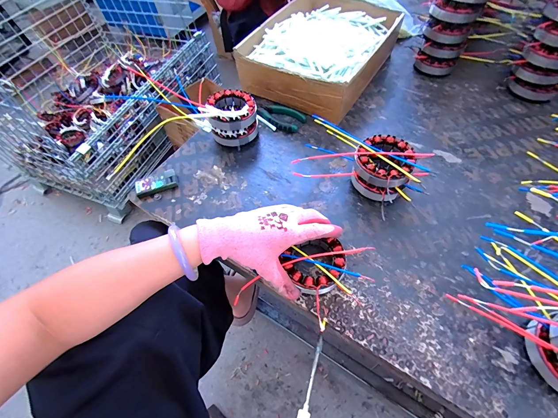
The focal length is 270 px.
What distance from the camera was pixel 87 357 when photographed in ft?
1.00

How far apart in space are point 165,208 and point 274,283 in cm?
22.9

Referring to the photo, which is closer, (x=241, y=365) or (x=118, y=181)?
(x=241, y=365)

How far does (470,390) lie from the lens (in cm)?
29.5

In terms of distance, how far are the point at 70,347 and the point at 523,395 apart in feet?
1.59

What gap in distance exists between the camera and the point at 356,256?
1.263 feet

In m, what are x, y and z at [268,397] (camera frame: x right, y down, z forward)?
(-0.031, 0.532, 0.769)

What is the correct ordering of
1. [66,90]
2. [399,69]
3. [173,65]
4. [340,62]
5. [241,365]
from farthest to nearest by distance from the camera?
[66,90], [173,65], [241,365], [399,69], [340,62]

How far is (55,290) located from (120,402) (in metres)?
0.15

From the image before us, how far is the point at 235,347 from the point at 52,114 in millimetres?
1214

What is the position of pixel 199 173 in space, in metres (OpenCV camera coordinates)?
(-0.140, -0.062, 0.478)

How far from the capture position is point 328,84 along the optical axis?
46.8 cm

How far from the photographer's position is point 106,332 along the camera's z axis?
312 mm

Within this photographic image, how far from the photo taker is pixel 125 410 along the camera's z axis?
31.0cm

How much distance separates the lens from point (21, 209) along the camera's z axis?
47.06 inches

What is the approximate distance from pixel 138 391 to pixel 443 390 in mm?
347

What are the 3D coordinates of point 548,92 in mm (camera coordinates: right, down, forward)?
(522, -225, 525)

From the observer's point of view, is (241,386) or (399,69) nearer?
(399,69)

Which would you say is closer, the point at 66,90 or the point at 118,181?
the point at 118,181

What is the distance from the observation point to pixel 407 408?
611mm

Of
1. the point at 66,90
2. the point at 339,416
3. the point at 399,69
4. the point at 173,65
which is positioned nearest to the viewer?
the point at 399,69

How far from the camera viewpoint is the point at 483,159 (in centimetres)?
47.4

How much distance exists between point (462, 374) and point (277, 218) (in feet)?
0.89
